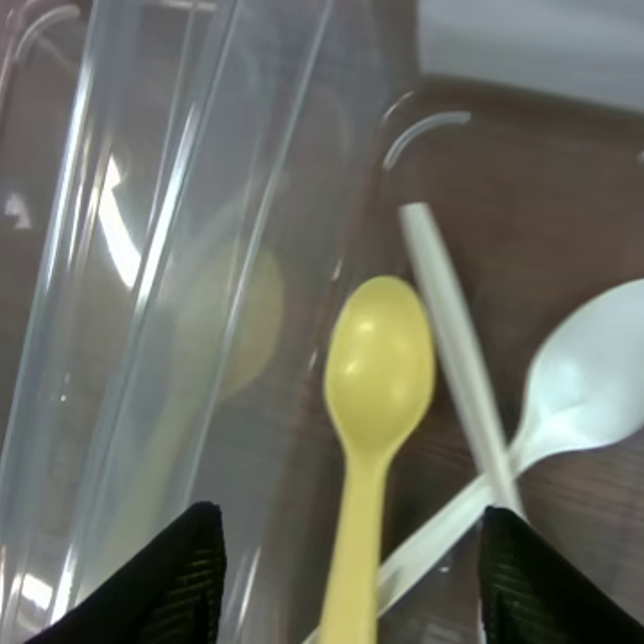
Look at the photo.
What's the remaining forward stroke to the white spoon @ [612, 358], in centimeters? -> 7.5 cm
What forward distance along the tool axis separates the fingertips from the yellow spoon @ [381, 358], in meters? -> 0.084 m
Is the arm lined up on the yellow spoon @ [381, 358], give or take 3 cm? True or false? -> true
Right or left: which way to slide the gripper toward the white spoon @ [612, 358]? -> right
